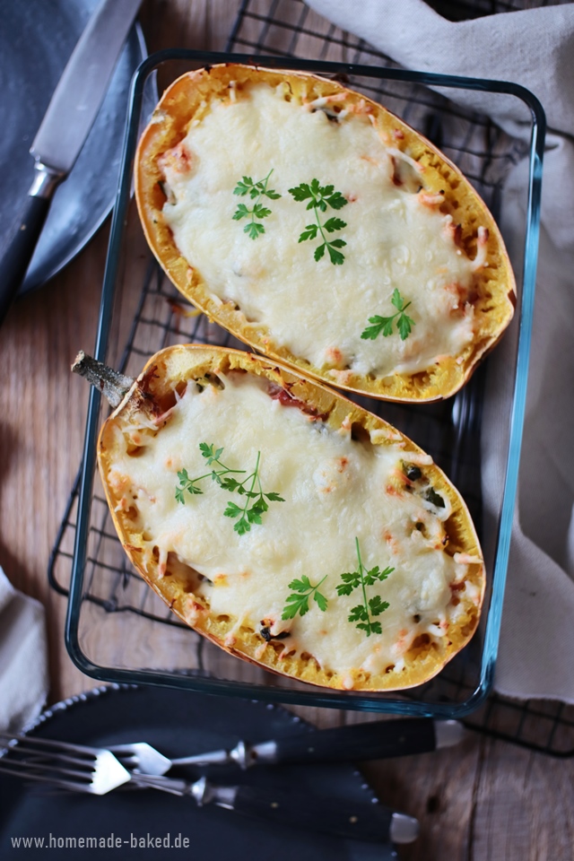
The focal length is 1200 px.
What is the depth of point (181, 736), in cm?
61.4
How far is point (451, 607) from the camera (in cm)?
54.5
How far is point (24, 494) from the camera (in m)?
0.644
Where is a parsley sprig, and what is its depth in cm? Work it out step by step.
Position in the image: (367, 604)
Edge pixels: (357, 538), (369, 636)
Size in pixels = √((369 − 357)² + (636 − 538)²) = 99 px
Physical size ≈ 4.4 cm
Distance = focal length × physical size / size in pixels = 1200 × 4.4 / 99 = 53.3 cm
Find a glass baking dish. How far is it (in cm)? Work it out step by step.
Position in the image: (442, 427)
Edge pixels: (191, 687), (424, 73)
Size in pixels = √((424 − 191)² + (687 − 73)²) = 657 px
Physical size ≈ 33.3 cm
Distance = focal length × physical size / size in pixels = 1200 × 33.3 / 657 = 60.8 cm
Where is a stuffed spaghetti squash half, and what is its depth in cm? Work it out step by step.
Position in the image: (289, 523)
Edge pixels: (122, 402), (461, 647)
Size in pixels = √((461 − 122)² + (647 − 402)²) = 418 px
Physical size ≈ 19.0 cm
Distance = focal length × physical size / size in pixels = 1200 × 19.0 / 418 = 54.5 cm
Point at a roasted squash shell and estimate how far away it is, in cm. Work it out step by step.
Position in the image: (186, 579)
Edge pixels: (125, 396), (450, 657)
Size in pixels = √((450 − 125)² + (657 − 396)²) = 417 px
Physical size ≈ 19.0 cm
Distance = focal length × physical size / size in pixels = 1200 × 19.0 / 417 = 54.7 cm
